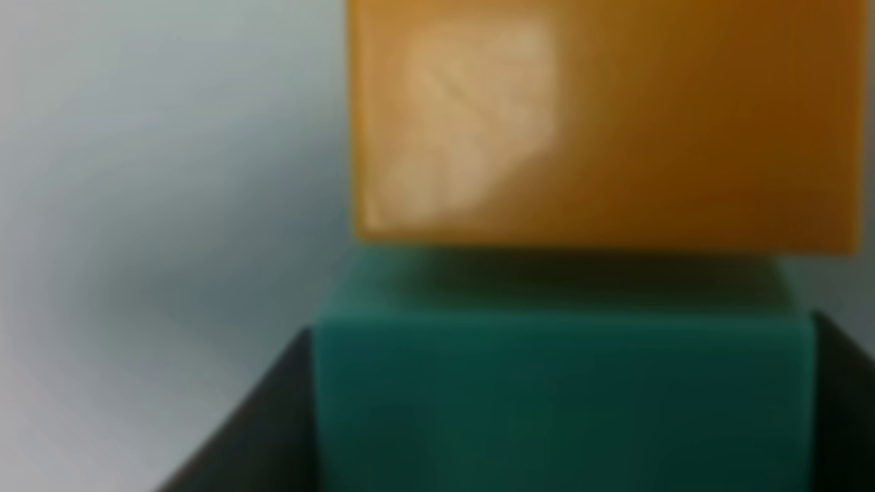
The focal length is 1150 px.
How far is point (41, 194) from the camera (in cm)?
13.7
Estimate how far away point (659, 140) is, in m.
0.097
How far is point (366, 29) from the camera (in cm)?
9.9
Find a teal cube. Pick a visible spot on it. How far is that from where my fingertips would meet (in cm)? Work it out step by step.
Where the fingertips would meet: pixel (548, 387), depth ≈ 12.0 cm
Teal cube: pixel (514, 399), depth ≈ 10.3 cm
Forward = object depth - fingertip depth = 10.3 - 12.0 = -1.7 cm
Right of the fingertips ≈ -0.4 cm
Down from the fingertips ≈ -0.3 cm
Total distance = √(forward² + right² + down²) = √((-1.7)² + (-0.4)² + (-0.3)²) = 1.8 cm
